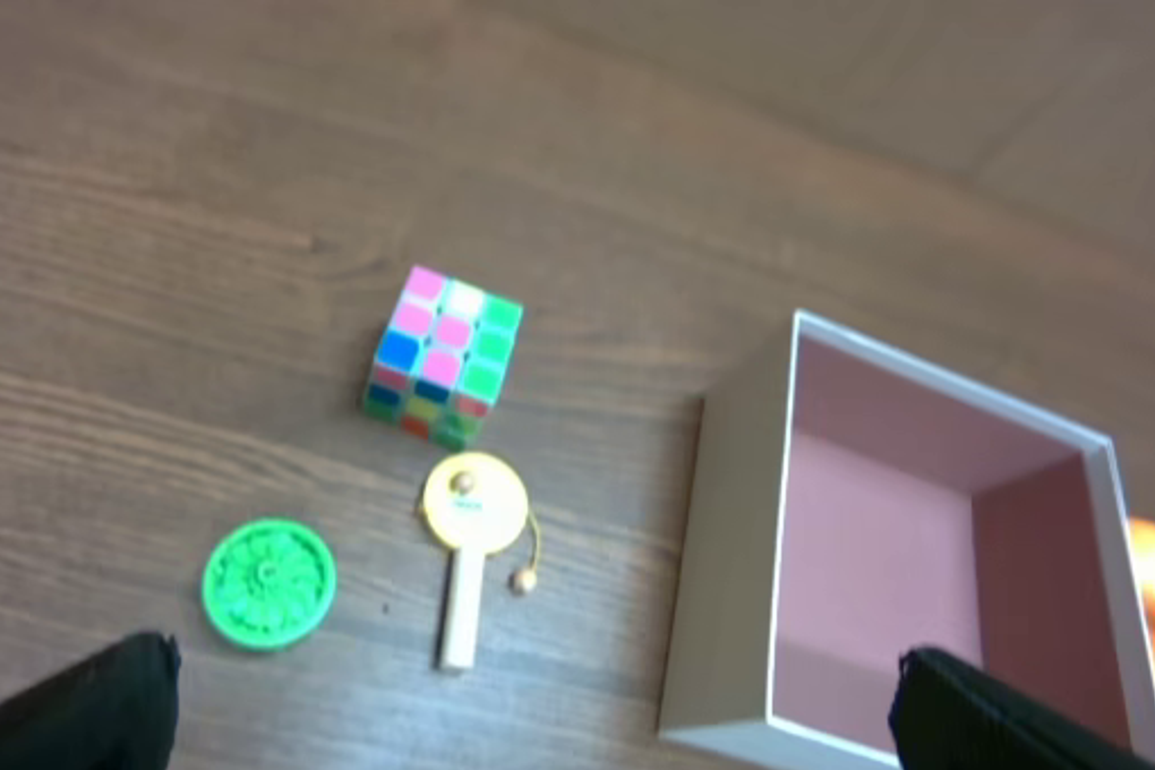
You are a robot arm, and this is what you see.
> Width across the green ribbed toy at column 272, row 565, please.
approximately 2.0in
> Looking at the picture, what's the actual width of the pastel puzzle cube at column 449, row 340?
approximately 2.2in
> Camera distance of the green ribbed toy at column 272, row 565?
approximately 11.8in
